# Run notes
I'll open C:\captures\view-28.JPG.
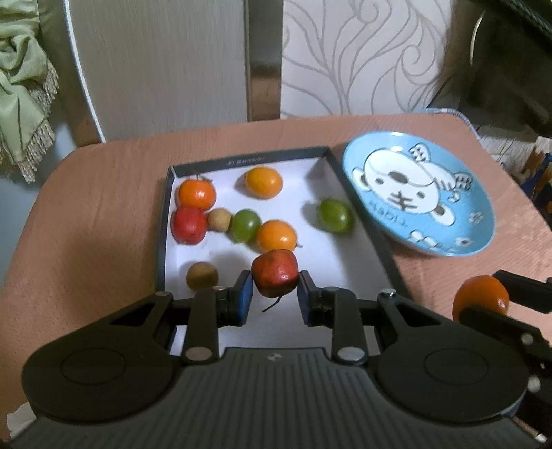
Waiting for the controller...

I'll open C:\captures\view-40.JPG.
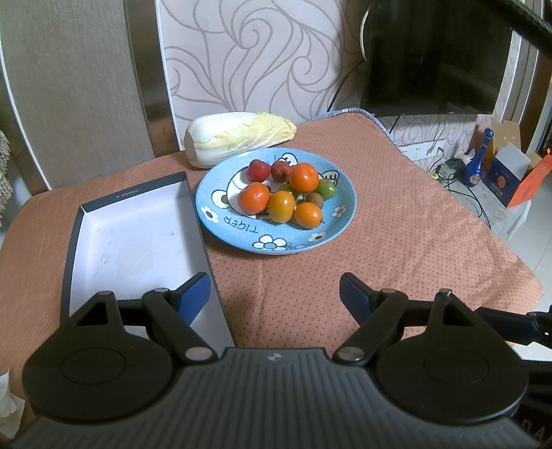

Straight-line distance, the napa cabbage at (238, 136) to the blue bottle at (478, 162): 111.2 centimeters.
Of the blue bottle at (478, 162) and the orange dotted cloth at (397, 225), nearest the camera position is the orange dotted cloth.
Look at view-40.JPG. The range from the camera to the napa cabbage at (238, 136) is 37.8 centimeters.
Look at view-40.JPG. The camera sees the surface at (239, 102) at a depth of 53.7 centimeters.
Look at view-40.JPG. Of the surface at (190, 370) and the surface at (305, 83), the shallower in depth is the surface at (190, 370).
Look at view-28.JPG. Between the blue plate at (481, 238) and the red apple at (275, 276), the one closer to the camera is the red apple.
